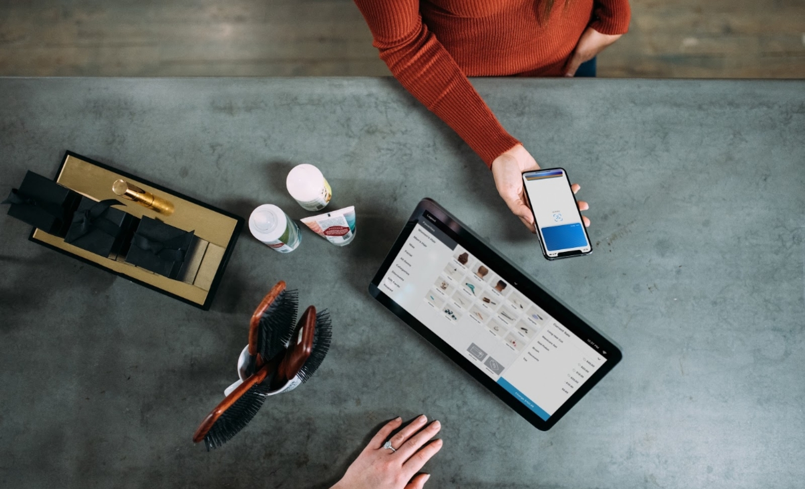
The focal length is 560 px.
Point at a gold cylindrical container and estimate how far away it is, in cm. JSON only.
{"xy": [142, 197], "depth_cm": 88.5}
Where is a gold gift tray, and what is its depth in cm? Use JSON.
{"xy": [181, 218], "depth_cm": 94.2}
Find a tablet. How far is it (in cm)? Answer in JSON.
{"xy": [492, 317], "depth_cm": 82.1}
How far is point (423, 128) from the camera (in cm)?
95.9
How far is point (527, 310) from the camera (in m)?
0.789
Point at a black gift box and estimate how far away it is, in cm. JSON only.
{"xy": [101, 228], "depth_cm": 85.7}
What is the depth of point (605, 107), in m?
0.934
